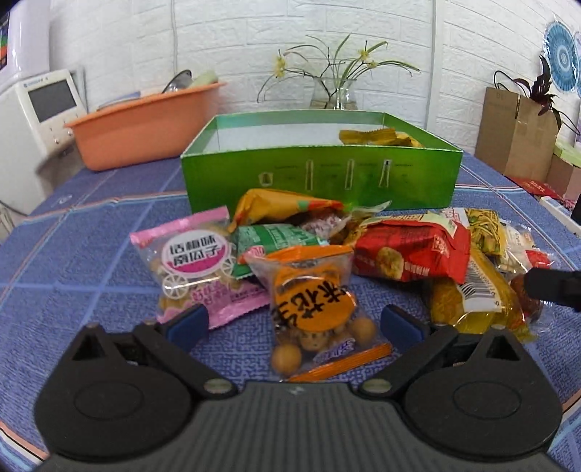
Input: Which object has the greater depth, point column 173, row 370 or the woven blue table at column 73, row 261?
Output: The woven blue table at column 73, row 261.
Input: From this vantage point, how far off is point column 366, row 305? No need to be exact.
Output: 17cm.
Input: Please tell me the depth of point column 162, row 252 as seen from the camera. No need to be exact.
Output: 16cm.
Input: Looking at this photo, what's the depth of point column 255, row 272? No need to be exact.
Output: 15cm.
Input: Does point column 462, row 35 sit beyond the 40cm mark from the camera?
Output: Yes.
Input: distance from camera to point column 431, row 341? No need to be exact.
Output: 8cm.
